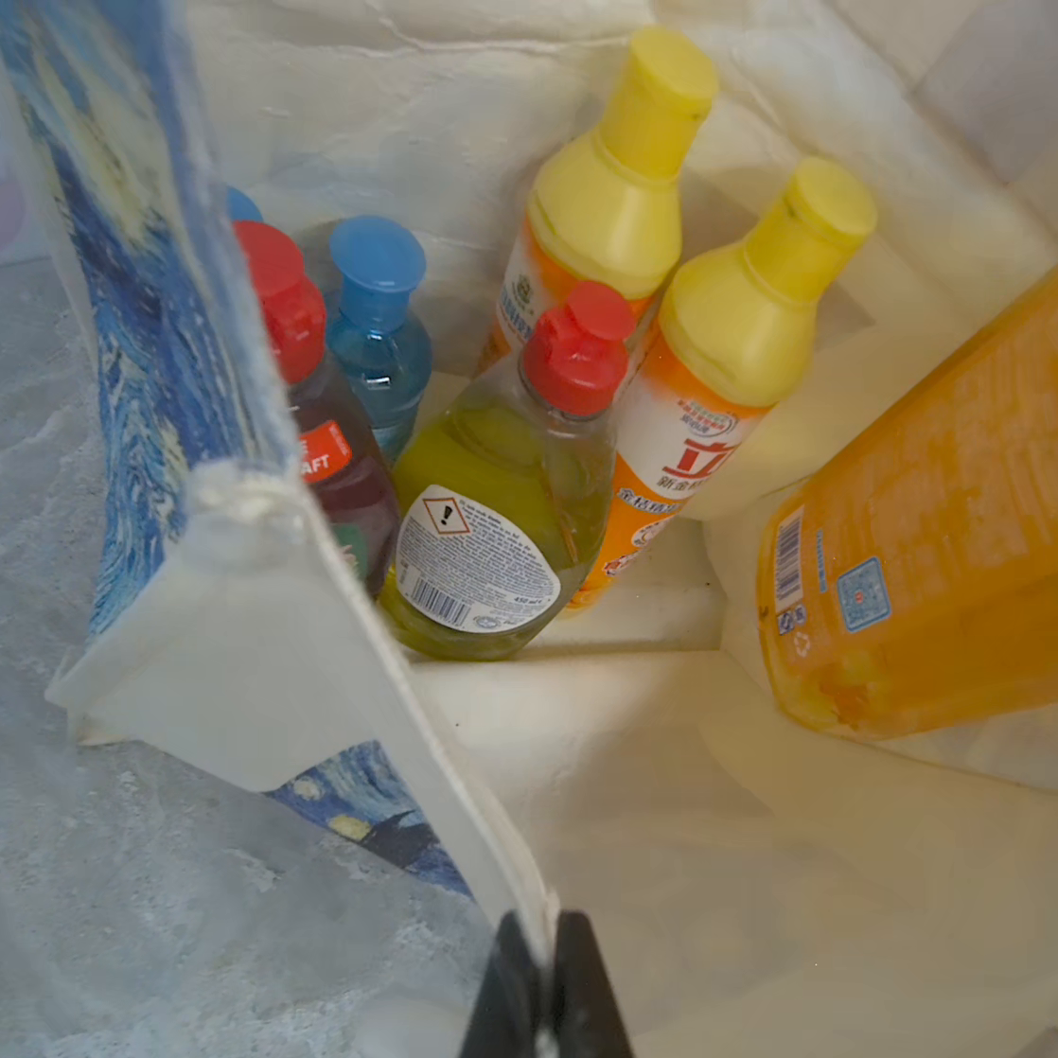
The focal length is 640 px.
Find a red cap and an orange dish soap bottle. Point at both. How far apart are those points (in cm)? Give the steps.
Red cap: pixel (575, 361), depth ≈ 18.0 cm
Orange dish soap bottle: pixel (601, 222), depth ≈ 19.7 cm
Offset across the image ≈ 4.6 cm
Depth offset = 19.7 − 18.0 = 1.7 cm
Distance = √(offset across the image² + depth offset²) = √(4.6² + 1.7²) = 4.9 cm
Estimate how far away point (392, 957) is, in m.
0.274
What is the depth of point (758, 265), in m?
0.191
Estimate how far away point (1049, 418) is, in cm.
16.9
